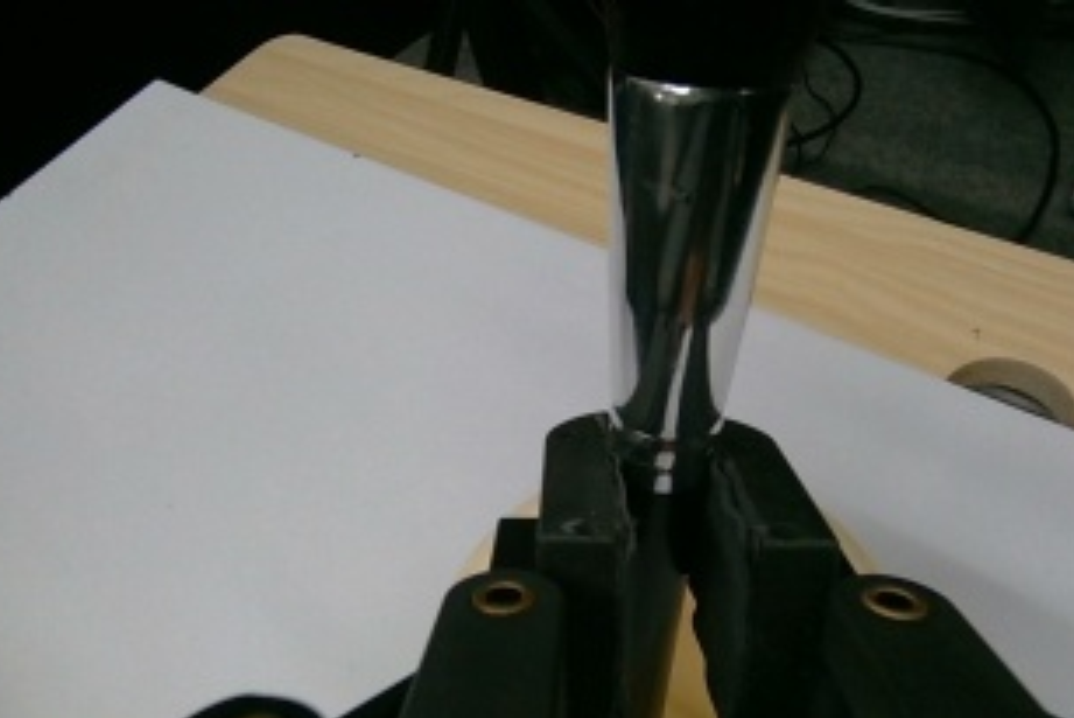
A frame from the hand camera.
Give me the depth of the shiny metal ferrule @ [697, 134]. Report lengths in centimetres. ~6.7 centimetres
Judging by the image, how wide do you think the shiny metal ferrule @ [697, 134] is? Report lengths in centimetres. ~1.5 centimetres
